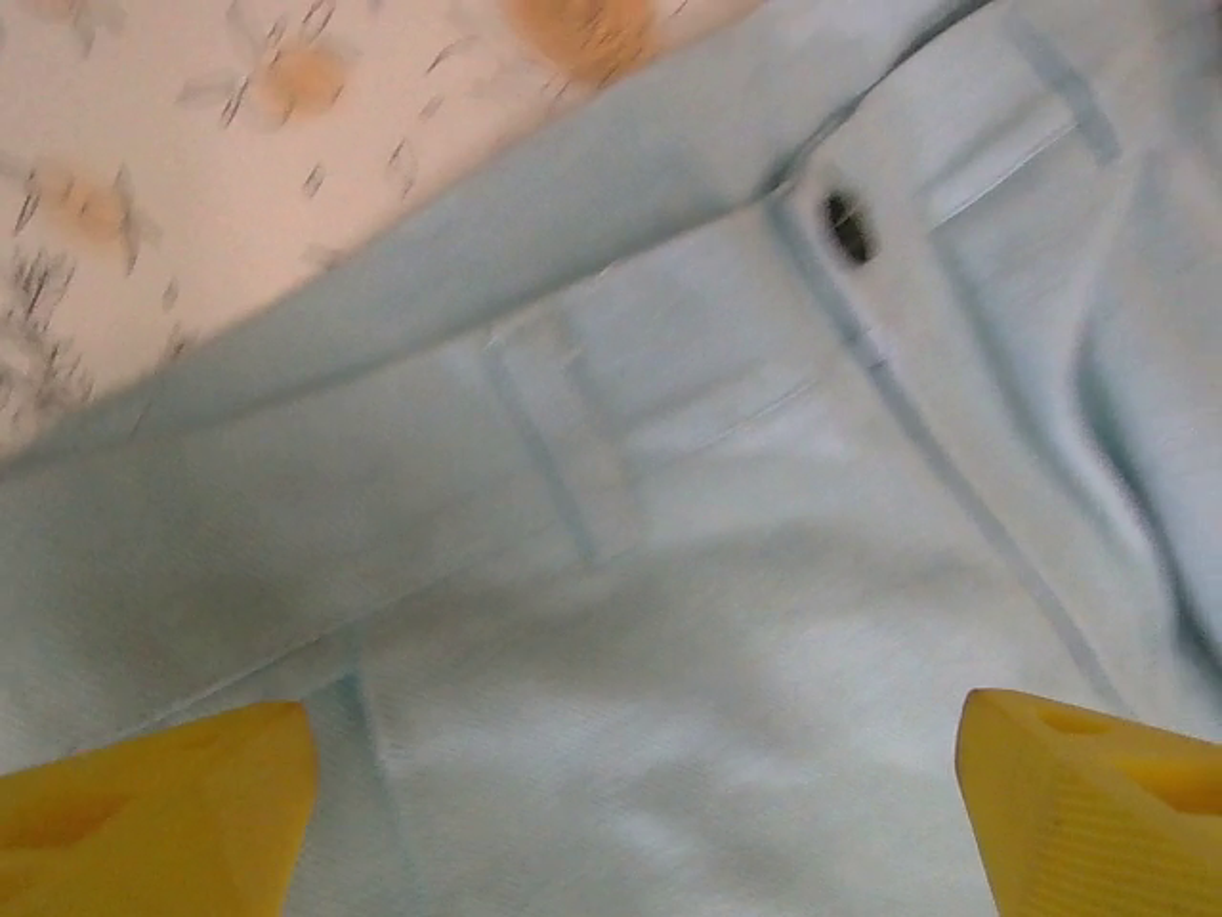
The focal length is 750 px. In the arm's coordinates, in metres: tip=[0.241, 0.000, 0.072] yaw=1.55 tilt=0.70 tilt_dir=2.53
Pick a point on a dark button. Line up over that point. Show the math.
Dark button: pixel (846, 226)
Going straight down, the gripper lands at: (500, 665)
Offset right in the image ~ 0.091 m
Offset up in the image ~ 0.106 m
Image right, in the arm's axes = (cos(yaw), sin(yaw)) = (cos(1.55), sin(1.55)) = (0.021, 1.000)
Image up, in the arm's axes = (-sin(yaw), cos(yaw)) = (-1.000, 0.021)
Move = offset right * image right + offset up * image up = 0.091 * (0.021, 1.000) + 0.106 * (-1.000, 0.021) = (-0.104, 0.093) m
Target = tip + move = (0.241, 0.000) + (-0.104, 0.093) = (0.137, 0.093) m
Distance to move = sqrt((-0.104)**2 + 0.093**2) = 0.140 m
Lined up to begin with (within 0.02 m)? 0.140 >= 0.02, so no
